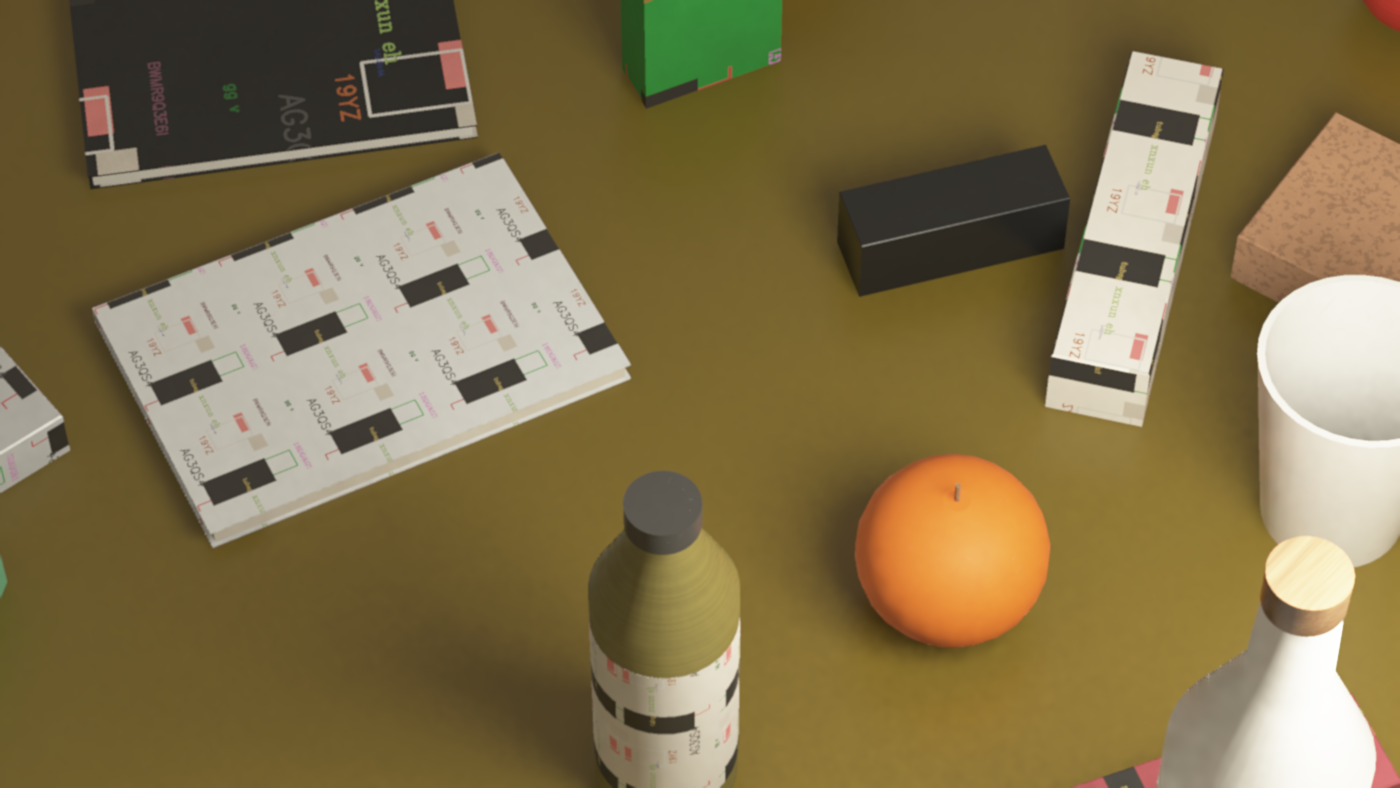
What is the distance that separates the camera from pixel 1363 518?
164.9cm

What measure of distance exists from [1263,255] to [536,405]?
1.095 feet

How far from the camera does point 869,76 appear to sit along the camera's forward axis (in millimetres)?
1857

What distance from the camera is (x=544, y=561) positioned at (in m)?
1.692

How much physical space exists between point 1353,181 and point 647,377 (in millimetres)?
334

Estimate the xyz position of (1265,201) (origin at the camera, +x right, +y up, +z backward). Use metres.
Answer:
(0.256, 0.087, -1.771)

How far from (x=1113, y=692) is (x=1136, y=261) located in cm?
20.6

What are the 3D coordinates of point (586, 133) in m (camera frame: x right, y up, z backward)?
(-0.053, 0.122, -1.836)

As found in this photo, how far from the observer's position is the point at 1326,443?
1.601 meters

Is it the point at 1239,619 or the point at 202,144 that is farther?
the point at 202,144

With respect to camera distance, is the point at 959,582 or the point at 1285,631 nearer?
the point at 1285,631

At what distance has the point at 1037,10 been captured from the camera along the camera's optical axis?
6.173ft

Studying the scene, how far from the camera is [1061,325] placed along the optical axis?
1.720 meters

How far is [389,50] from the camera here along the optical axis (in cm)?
185.4

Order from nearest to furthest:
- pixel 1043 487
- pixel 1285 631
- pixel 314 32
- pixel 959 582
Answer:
pixel 1285 631 → pixel 959 582 → pixel 1043 487 → pixel 314 32

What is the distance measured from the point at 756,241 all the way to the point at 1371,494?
0.324 metres

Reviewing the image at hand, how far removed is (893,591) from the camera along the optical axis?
162.3 cm
